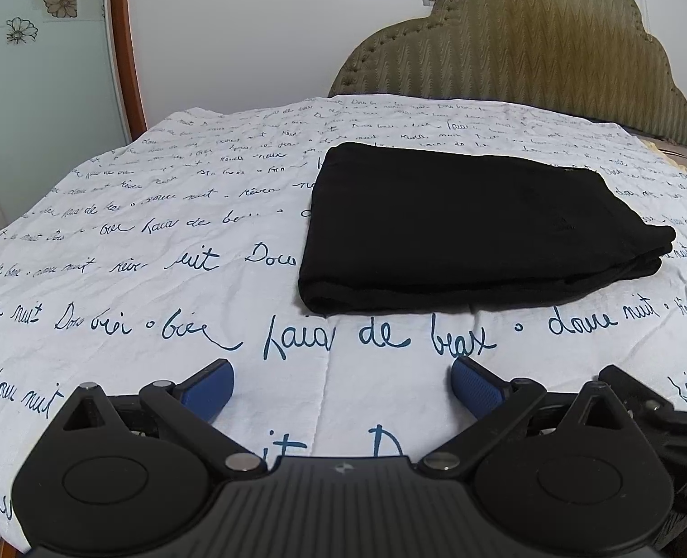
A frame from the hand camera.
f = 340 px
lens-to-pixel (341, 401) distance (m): 0.131
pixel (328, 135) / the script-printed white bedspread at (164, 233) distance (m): 0.328
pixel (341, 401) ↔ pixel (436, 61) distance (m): 1.225
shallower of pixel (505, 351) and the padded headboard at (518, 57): pixel (505, 351)
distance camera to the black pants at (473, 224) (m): 0.190
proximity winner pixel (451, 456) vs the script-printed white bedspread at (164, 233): pixel (451, 456)
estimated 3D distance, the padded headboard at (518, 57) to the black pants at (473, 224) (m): 1.249
